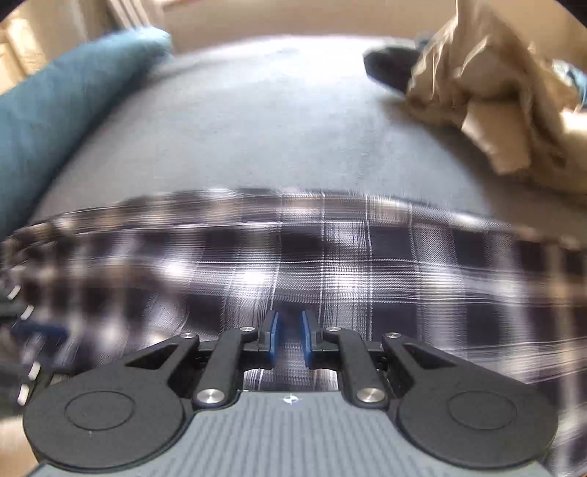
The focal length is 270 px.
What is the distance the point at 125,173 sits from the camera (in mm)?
261

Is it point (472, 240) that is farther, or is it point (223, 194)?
point (223, 194)

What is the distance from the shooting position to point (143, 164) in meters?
0.260

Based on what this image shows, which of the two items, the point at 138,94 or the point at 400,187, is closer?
the point at 400,187

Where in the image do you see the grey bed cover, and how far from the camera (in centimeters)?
(275,121), 25.8 centimeters

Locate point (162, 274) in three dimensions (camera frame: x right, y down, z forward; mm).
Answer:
(-84, 16, 166)

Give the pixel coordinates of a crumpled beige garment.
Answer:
(495,92)

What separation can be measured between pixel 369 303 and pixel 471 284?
6.5 centimetres

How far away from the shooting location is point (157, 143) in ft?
0.906

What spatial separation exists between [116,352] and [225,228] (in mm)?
116

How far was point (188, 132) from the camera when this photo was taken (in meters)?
0.275

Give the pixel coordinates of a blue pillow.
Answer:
(55, 110)

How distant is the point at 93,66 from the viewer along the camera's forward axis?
0.294 metres

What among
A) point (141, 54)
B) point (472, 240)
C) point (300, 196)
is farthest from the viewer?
point (141, 54)

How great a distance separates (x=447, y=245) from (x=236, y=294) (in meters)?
0.131

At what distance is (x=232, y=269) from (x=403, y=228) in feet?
0.356

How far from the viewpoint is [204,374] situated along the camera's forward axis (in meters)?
0.062

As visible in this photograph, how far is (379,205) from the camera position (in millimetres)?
192

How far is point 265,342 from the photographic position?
9.0cm

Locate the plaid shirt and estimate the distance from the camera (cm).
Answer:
(367, 264), 14.9 cm

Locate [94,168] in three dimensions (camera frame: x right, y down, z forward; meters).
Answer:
(-0.261, -0.108, 0.284)
